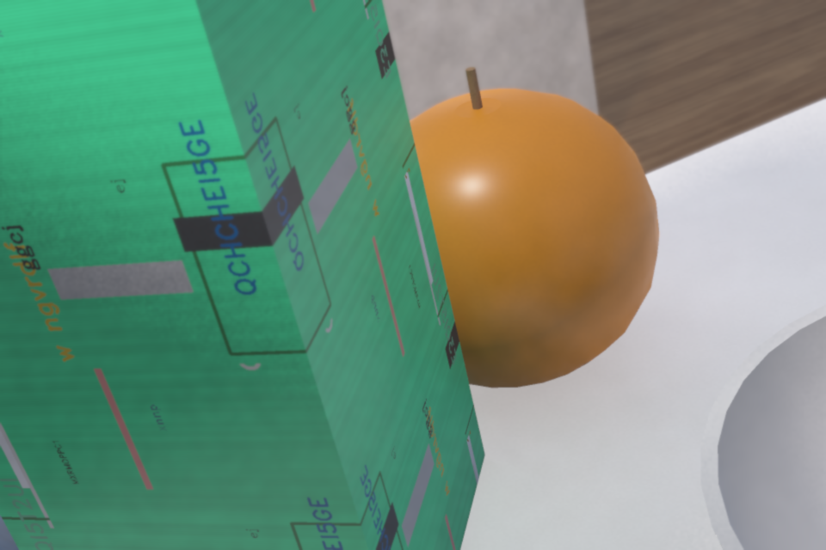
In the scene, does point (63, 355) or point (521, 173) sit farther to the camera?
point (521, 173)

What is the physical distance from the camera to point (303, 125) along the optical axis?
168mm

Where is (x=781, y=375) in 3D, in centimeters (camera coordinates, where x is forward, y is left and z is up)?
(21.9, -7.5, -2.1)

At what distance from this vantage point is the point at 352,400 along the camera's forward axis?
182 mm

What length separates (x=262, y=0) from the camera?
15.6cm

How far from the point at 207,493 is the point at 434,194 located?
3.69 inches

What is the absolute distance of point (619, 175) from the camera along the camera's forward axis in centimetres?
25.6

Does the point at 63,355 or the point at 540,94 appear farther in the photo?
the point at 540,94

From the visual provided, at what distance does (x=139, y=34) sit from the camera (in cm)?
14.1

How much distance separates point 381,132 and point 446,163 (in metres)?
0.050

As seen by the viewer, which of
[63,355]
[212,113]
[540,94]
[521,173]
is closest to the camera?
[212,113]

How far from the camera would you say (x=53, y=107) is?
151 millimetres

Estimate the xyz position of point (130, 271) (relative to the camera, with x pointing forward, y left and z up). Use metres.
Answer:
(0.164, 0.043, 0.001)

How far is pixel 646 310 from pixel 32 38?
0.669ft

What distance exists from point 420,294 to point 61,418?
0.075 m

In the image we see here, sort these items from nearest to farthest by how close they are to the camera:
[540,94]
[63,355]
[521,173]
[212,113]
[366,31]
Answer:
[212,113] → [63,355] → [366,31] → [521,173] → [540,94]

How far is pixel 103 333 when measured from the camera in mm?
172

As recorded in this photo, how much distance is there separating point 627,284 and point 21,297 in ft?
0.467

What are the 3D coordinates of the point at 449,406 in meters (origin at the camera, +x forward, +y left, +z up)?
(0.238, -0.008, -0.029)

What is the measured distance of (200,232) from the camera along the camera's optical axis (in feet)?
0.514

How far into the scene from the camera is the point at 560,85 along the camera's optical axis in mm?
1798

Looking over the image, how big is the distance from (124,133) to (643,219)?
0.478ft
